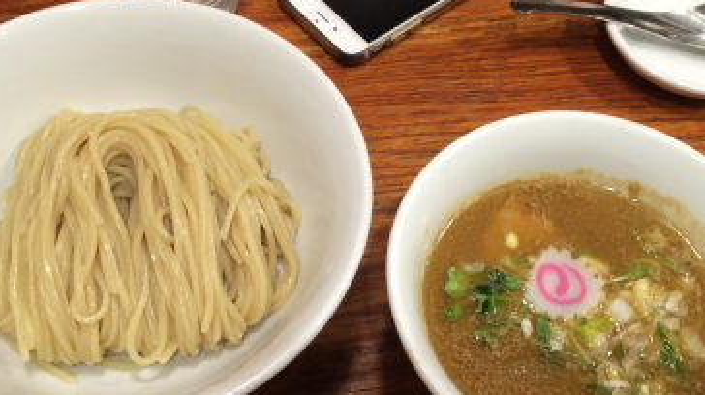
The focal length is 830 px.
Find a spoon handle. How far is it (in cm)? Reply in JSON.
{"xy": [611, 14], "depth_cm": 46.4}
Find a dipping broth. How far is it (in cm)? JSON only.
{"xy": [578, 320], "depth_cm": 34.7}
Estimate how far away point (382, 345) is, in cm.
38.6
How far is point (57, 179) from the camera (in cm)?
36.8
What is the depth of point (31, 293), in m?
0.353
